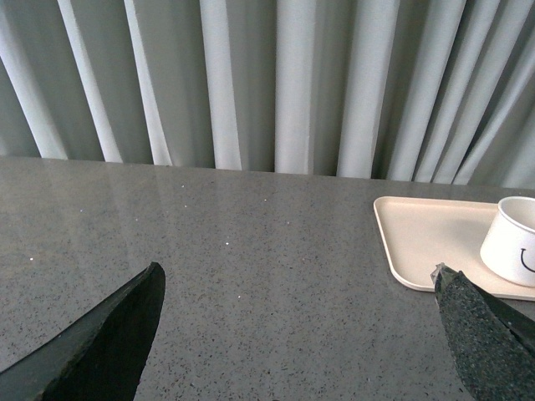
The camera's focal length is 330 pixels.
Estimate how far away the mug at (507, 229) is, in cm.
43.1
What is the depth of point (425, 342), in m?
0.352
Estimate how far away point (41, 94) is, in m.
0.661
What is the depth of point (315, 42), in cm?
55.0
